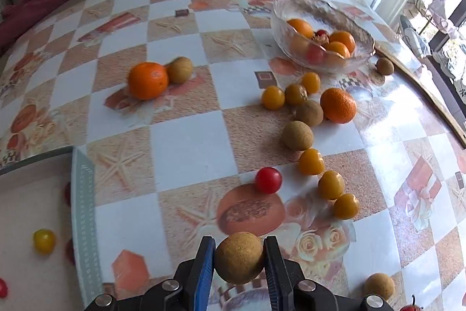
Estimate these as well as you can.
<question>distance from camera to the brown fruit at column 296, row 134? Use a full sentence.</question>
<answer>The brown fruit at column 296, row 134 is at a depth of 17.1 cm.</answer>
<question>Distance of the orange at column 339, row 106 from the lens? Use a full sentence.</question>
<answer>Measured from the camera, the orange at column 339, row 106 is 17.9 cm away.</answer>
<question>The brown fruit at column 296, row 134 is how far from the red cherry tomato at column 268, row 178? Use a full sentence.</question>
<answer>A string stretched from the red cherry tomato at column 268, row 178 to the brown fruit at column 296, row 134 would measure 4.3 cm.</answer>
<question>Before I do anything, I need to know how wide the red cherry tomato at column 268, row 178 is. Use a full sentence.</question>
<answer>Width-wise, the red cherry tomato at column 268, row 178 comes in at 2.0 cm.</answer>
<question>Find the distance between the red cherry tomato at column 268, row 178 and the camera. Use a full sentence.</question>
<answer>Seen from the camera, the red cherry tomato at column 268, row 178 lies at a depth of 16.4 cm.</answer>
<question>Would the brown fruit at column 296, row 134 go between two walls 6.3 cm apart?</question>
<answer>yes</answer>
